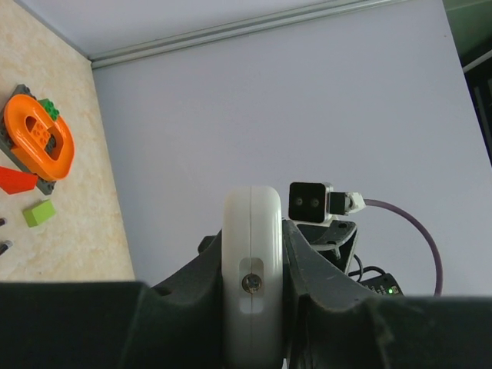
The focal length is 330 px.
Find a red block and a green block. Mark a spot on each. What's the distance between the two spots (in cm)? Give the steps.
Red block: at (14, 179), depth ≈ 44.6 cm
Green block: at (41, 213), depth ≈ 48.8 cm
Offset in the image plane ≈ 5.0 cm
Depth offset = 48.8 - 44.6 = 4.2 cm
Distance = √(offset in the image plane² + depth offset²) = √(5.0² + 4.2²) = 6.5 cm
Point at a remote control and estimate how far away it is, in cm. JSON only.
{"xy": [252, 262], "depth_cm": 8.7}
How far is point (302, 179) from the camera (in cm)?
85.0
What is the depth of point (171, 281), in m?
0.08
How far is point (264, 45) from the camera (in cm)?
86.8
